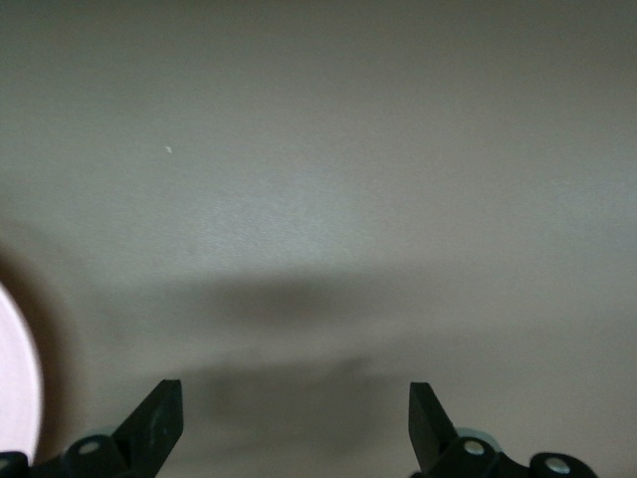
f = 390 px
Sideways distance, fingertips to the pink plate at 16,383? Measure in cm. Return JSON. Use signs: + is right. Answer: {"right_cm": -13.9}
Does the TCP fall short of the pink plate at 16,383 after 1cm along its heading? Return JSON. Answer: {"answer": true}
